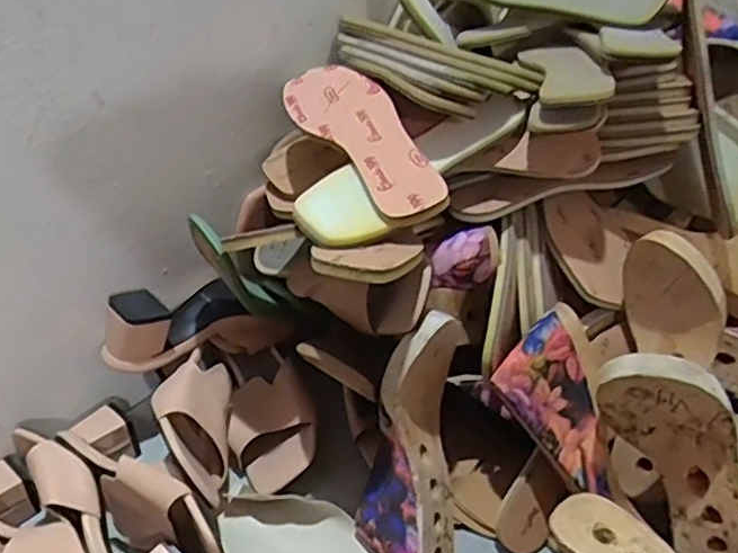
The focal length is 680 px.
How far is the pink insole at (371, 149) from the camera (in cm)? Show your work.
Endpoints: (305, 72), (436, 207)
Actual size ≈ 16.8 cm
Size in the image = √((436 - 305)² + (207 - 72)²) = 188 px
Distance = focal length · actual size / size in the image = 680 · 16.8 / 188 = 60.8 cm
